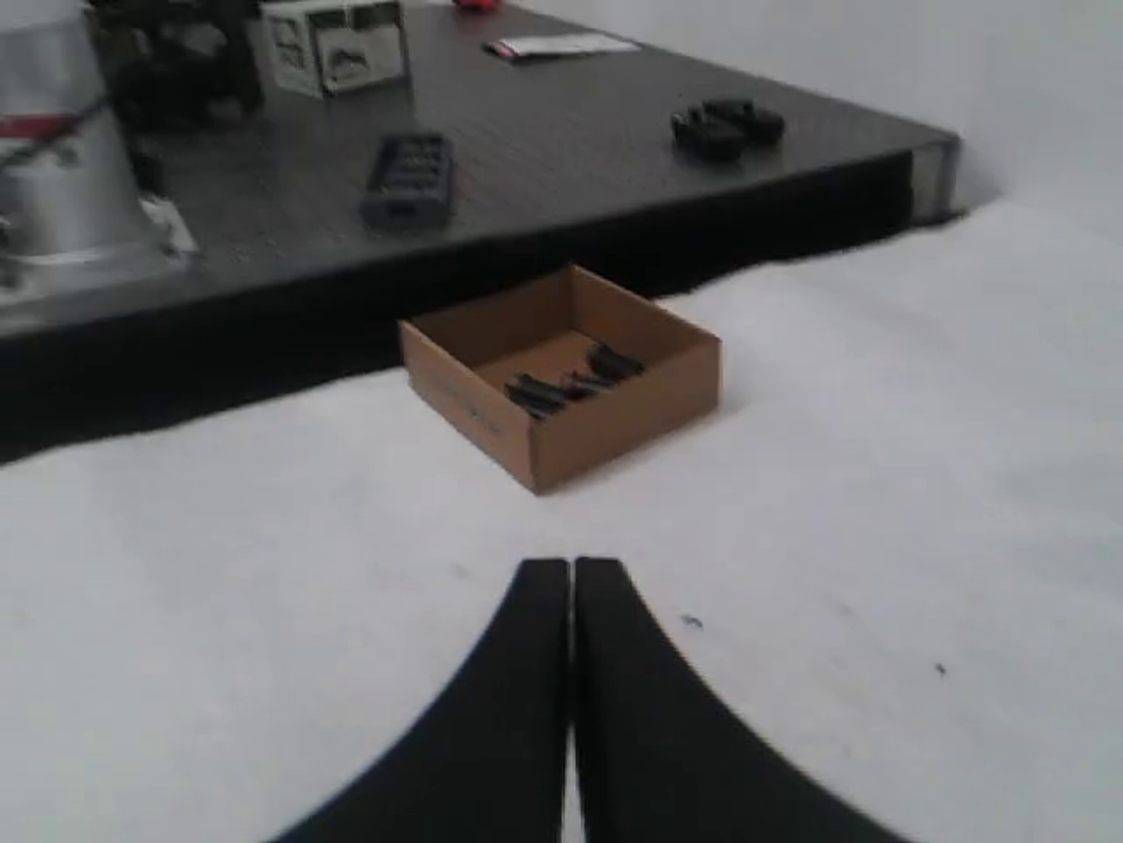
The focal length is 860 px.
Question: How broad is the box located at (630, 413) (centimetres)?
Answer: about 17.5cm

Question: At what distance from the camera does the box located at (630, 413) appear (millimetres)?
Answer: about 509mm

